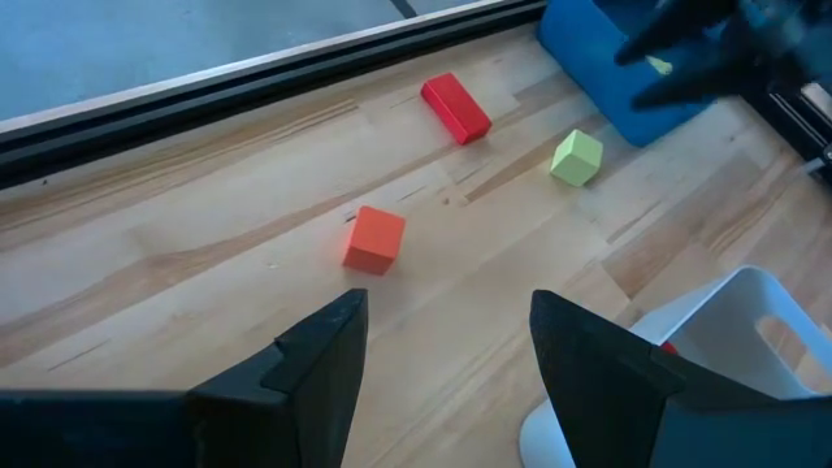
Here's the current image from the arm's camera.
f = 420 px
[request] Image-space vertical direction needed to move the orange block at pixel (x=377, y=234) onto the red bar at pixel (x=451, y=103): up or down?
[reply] up
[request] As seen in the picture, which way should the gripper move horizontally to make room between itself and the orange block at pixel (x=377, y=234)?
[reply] right
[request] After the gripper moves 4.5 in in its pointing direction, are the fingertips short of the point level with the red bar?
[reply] Yes.
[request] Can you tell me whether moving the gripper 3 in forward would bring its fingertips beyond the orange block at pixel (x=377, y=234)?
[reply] No.
